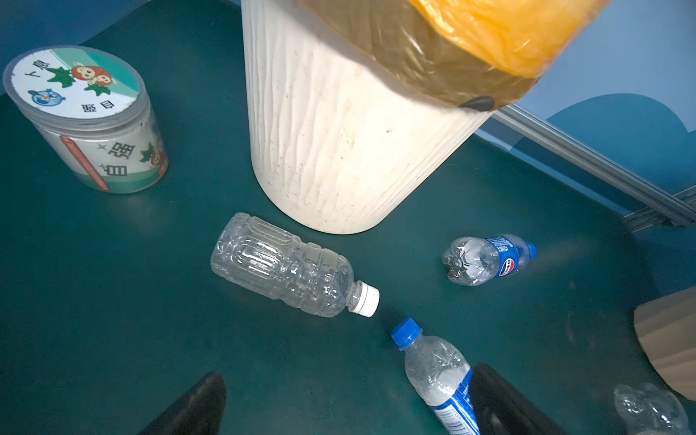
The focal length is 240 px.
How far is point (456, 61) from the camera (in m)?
0.119
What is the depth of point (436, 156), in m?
0.207
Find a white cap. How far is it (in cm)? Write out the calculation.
Location: (368, 300)
Opposite edges: (361, 314), (369, 286)
Size in pixels = sqrt((369 - 361)^2 + (314 - 286)^2) = 29 px
Actual size: about 2.7 cm
Distance = focal length * actual size / size in pixels = 240 * 2.7 / 29 = 22.3 cm
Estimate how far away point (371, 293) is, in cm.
24.4
